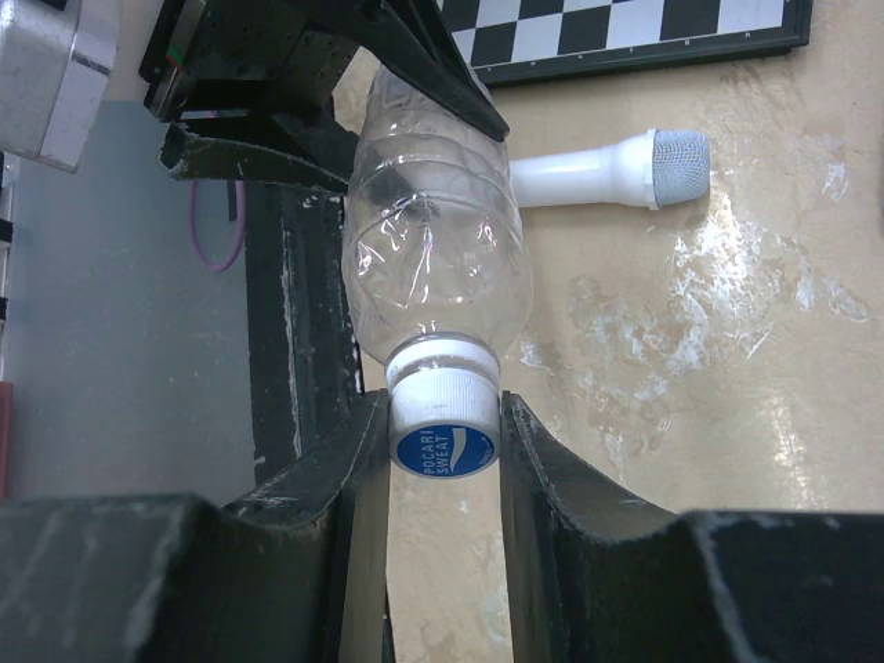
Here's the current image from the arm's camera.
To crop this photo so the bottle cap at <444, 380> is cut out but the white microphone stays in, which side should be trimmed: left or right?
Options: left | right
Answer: left
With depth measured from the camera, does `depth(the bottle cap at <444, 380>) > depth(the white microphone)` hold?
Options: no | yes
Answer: no
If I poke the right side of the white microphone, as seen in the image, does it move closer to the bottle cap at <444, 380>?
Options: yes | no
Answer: yes
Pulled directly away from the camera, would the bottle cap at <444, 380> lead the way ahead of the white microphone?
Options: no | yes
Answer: no
